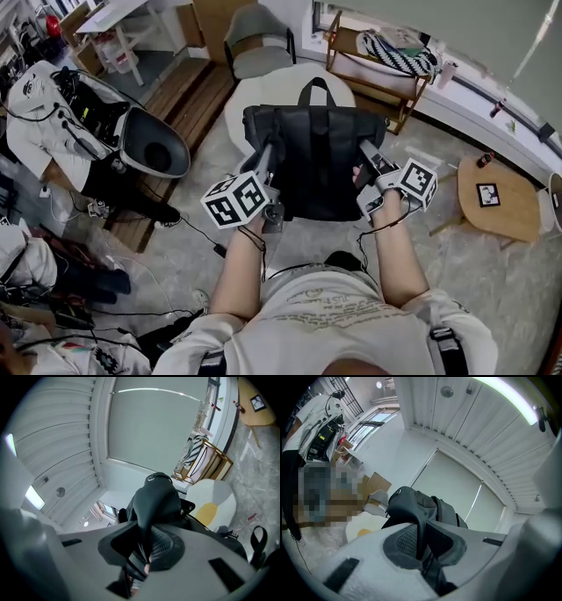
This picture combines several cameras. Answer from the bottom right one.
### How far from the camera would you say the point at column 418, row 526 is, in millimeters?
about 90 mm

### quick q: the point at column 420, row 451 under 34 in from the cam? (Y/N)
N

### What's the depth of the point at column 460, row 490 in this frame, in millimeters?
about 1606 mm

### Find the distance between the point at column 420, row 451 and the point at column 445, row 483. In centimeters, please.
about 103.6 cm

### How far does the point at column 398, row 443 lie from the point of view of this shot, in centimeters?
about 163.5 cm

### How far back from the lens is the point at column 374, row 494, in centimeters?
about 116.2 cm

